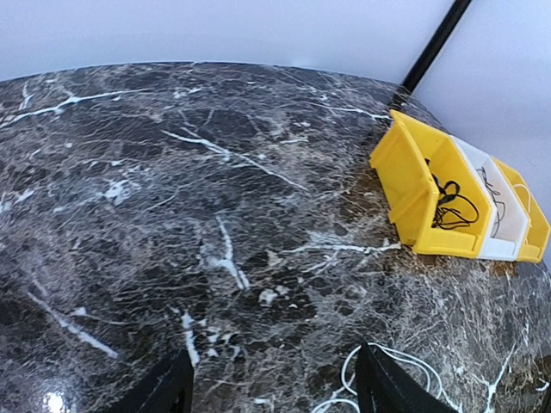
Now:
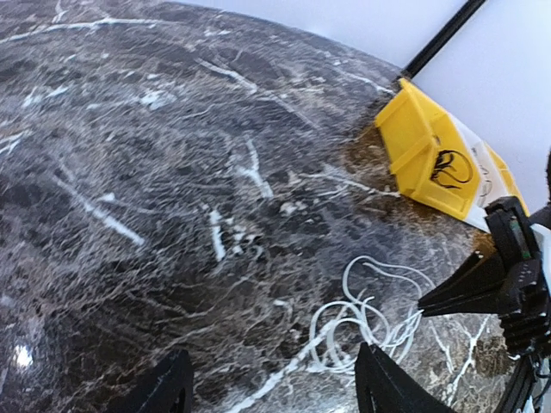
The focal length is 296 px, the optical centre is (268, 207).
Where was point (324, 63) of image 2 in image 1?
[308, 102]
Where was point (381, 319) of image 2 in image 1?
hidden
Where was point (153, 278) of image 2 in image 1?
[130, 389]
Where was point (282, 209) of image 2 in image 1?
[261, 299]
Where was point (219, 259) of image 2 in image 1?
[193, 365]
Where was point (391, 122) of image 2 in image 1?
[386, 162]
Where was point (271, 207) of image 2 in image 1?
[249, 299]
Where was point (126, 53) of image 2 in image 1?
[90, 139]
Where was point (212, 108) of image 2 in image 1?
[180, 191]
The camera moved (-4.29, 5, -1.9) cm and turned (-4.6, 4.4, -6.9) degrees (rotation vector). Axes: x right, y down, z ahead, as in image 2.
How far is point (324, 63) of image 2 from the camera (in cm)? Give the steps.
Same point in image 1: (308, 102)
Lens distortion: too large to triangulate
Estimated depth ≈ 45.8 cm
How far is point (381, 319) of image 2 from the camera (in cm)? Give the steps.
Same point in image 1: hidden, so can't triangulate
Estimated depth ≈ 23.6 cm
